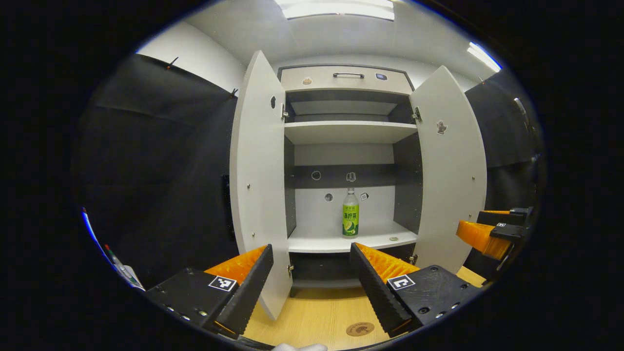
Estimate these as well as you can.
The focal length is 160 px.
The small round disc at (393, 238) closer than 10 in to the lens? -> no
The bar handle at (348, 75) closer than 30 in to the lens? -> yes
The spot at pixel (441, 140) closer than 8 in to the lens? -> no
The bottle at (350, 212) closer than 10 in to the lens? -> no
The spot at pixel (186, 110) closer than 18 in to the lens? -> no
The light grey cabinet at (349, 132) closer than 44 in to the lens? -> yes
